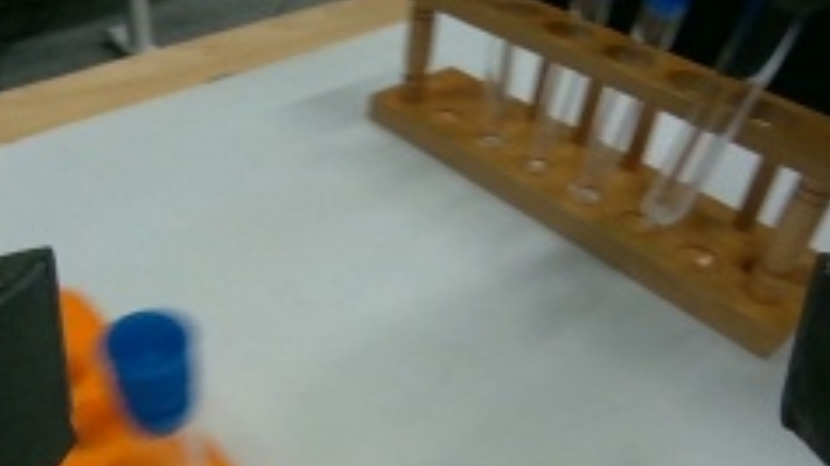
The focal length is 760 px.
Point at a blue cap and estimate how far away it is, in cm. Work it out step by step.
Pixel: (145, 338)
Endpoints: (148, 313), (148, 432)
Span in pixels = 432 - 313 = 119 px
Actual span ≈ 2.1 cm
Depth = focal length × actual span / span in pixels = 760 × 2.1 / 119 = 13.4 cm
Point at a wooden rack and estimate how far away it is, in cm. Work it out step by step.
Pixel: (723, 261)
Endpoints: (573, 238), (648, 50)
Span in pixels = √((648 - 573)² + (238 - 50)²) = 202 px
Actual span ≈ 8.8 cm
Depth = focal length × actual span / span in pixels = 760 × 8.8 / 202 = 33.1 cm
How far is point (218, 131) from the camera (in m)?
0.41
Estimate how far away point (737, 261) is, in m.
0.33
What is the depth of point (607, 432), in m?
0.27
